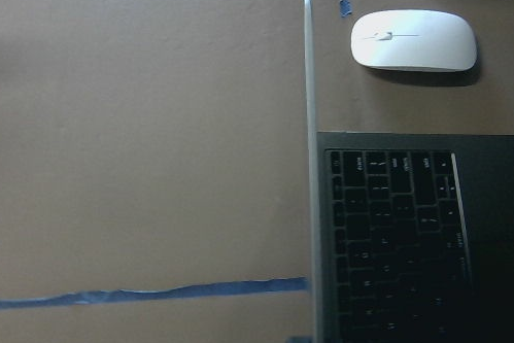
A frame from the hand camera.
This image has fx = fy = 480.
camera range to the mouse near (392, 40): 42.4cm
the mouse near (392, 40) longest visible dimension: 11.1cm
